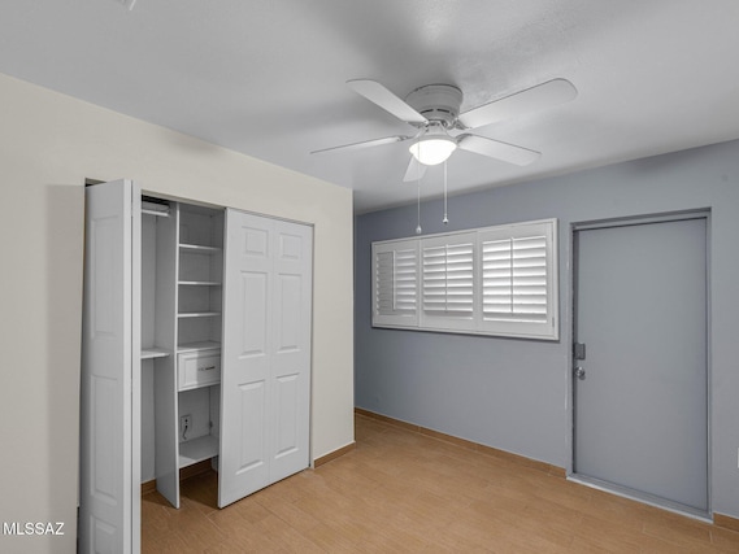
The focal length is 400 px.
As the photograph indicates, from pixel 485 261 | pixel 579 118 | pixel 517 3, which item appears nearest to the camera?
pixel 517 3

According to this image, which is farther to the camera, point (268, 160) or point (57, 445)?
point (268, 160)

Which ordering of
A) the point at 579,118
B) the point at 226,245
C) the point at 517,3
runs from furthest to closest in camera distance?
the point at 226,245 > the point at 579,118 > the point at 517,3

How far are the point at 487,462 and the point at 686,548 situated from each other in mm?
1427

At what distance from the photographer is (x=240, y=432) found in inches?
111

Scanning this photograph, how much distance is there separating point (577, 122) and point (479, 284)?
171 cm

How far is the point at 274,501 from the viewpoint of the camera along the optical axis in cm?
278

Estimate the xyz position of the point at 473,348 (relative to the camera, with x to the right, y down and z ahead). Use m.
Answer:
(0.98, 0.68, 3.76)

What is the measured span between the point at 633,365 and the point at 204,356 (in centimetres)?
318

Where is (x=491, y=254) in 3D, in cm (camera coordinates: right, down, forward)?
(111, -20, 362)

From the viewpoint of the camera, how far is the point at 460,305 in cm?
382

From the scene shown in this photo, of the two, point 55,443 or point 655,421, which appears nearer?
point 55,443

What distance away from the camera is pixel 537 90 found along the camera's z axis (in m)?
1.46

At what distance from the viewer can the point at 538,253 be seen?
334 centimetres

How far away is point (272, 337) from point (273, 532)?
127 cm

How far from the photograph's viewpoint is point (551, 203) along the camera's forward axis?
10.9 feet

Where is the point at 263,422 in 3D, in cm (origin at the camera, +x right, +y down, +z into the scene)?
(-80, 109, 296)

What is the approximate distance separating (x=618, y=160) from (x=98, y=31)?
3200 mm

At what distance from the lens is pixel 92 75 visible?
1824mm

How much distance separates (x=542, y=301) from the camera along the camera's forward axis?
3317mm

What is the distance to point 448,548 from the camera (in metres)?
2.30

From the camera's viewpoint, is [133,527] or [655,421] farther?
[655,421]

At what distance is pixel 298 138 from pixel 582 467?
3.34 meters
